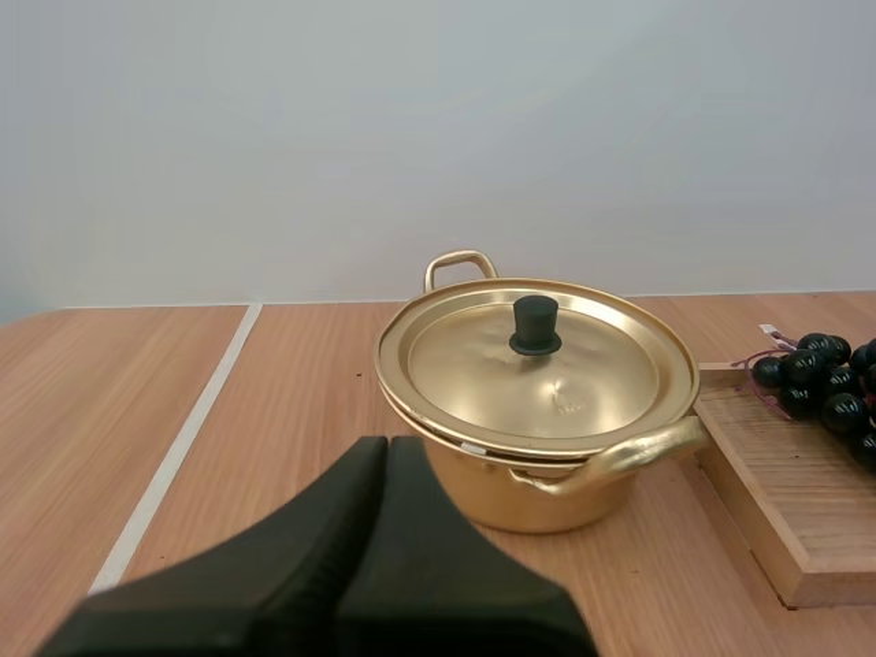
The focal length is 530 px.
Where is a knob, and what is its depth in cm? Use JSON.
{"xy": [534, 325], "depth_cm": 27.6}
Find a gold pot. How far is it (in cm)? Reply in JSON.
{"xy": [527, 500], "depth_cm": 25.0}
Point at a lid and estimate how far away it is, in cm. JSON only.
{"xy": [466, 367], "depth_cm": 27.8}
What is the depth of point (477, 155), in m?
0.435
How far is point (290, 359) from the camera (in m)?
0.419
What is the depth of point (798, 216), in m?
0.474
